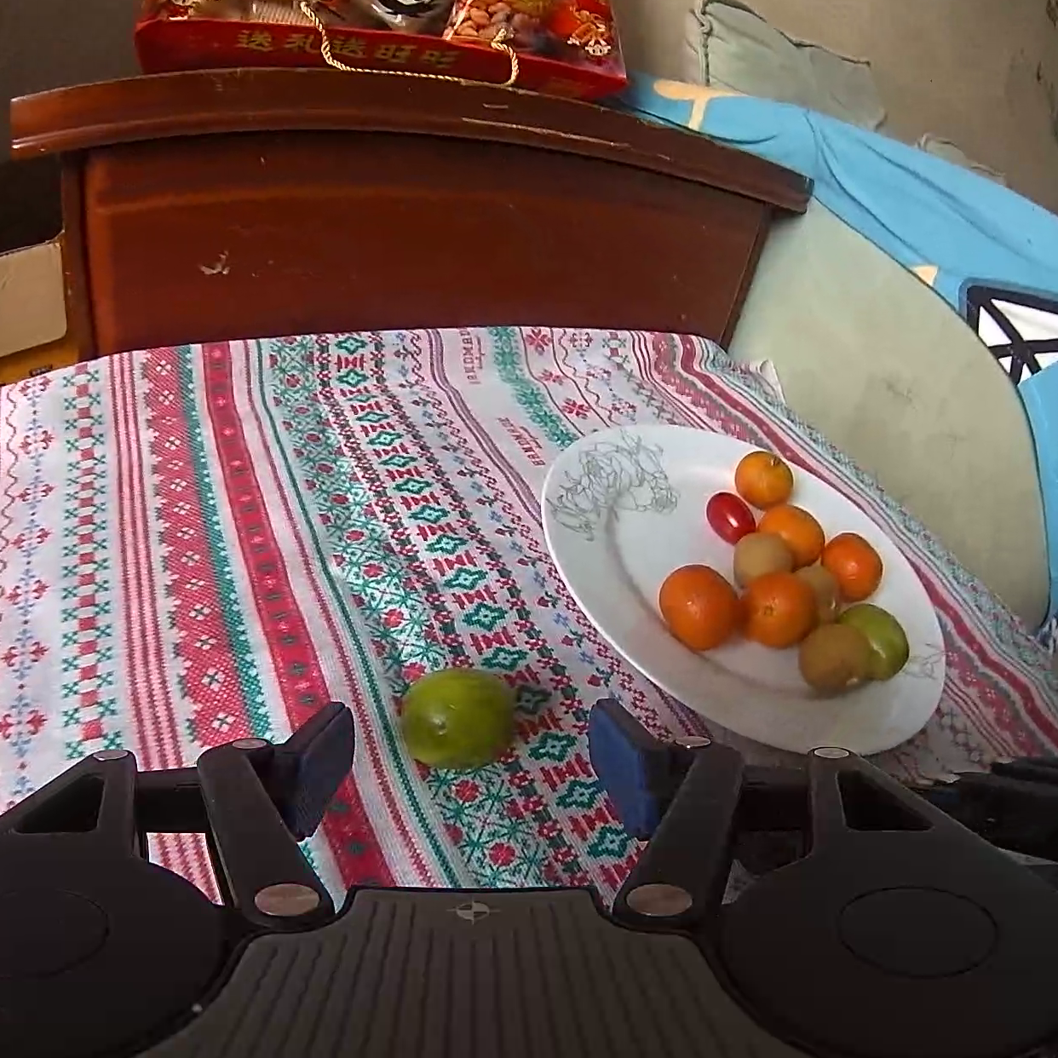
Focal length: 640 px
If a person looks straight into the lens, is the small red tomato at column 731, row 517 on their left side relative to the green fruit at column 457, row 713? yes
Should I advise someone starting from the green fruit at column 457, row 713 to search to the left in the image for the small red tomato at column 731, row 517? no
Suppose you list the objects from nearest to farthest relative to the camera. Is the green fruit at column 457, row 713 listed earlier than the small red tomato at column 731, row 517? yes
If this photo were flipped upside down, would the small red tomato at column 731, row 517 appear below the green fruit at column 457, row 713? yes
